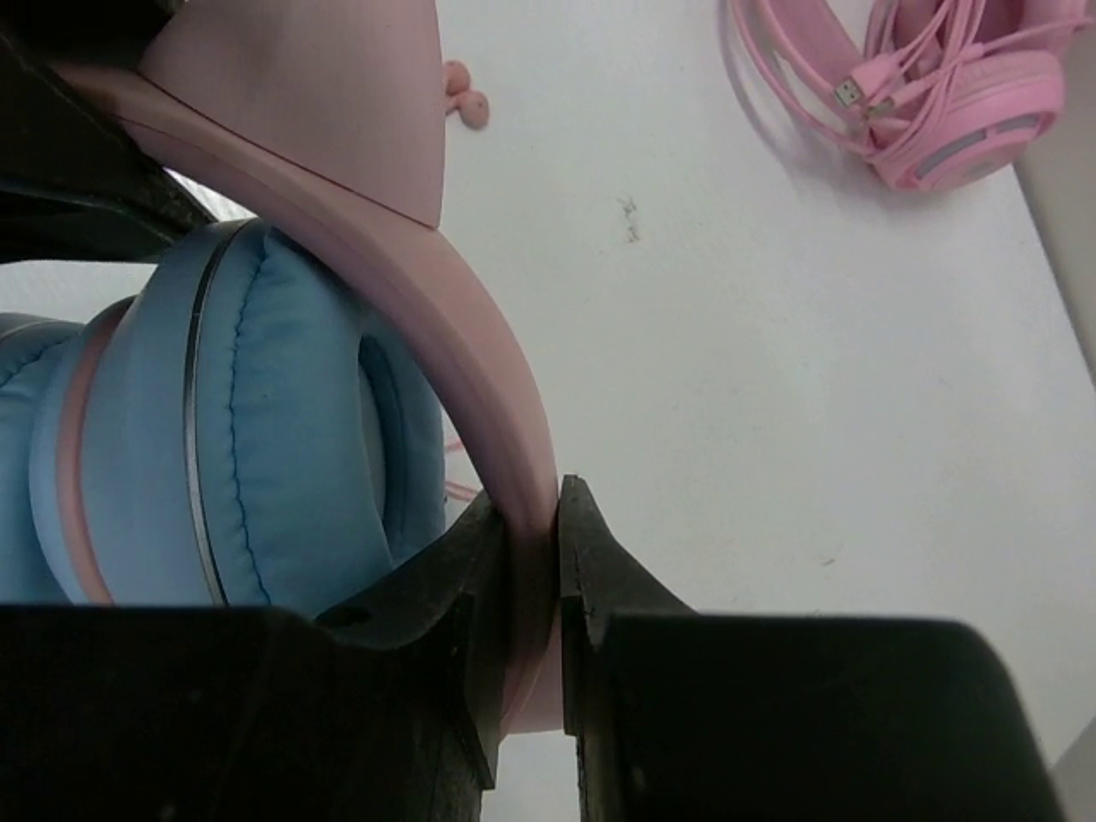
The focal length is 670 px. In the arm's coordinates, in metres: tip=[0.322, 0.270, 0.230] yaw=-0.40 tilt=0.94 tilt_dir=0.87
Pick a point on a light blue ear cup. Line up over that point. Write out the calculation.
Light blue ear cup: at (31, 341)
Where the gripper would land: (402, 445)
Error right in the image ≈ -0.092 m
Error up in the image ≈ 0.030 m
Image right, in the arm's axes = (cos(yaw), sin(yaw)) = (cos(-0.40), sin(-0.40)) = (0.921, -0.389)
Image up, in the arm's axes = (-sin(yaw), cos(yaw)) = (0.389, 0.921)
Move = error right * image right + error up * image up = -0.092 * (0.921, -0.389) + 0.030 * (0.389, 0.921) = (-0.073, 0.063) m
Goal = tip + move = (0.322, 0.270) + (-0.073, 0.063) = (0.249, 0.333) m
Distance to move = sqrt((-0.073)^2 + 0.063^2) = 0.096 m
Already lined up (within 0.02 m)? 0.096 >= 0.02, so no
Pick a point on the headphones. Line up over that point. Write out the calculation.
Headphones: at (953, 86)
Where the gripper would land: (402, 445)
Error right in the image ≈ 0.284 m
Error up in the image ≈ 0.197 m
Image right, in the arm's axes = (cos(yaw), sin(yaw)) = (cos(-0.40), sin(-0.40)) = (0.921, -0.389)
Image up, in the arm's axes = (-sin(yaw), cos(yaw)) = (0.389, 0.921)
Move = error right * image right + error up * image up = 0.284 * (0.921, -0.389) + 0.197 * (0.389, 0.921) = (0.338, 0.071) m
Goal = tip + move = (0.322, 0.270) + (0.338, 0.071) = (0.660, 0.341) m
Distance to move = sqrt(0.338^2 + 0.071^2) = 0.345 m
Already lined up (within 0.02 m)? 0.345 >= 0.02, so no
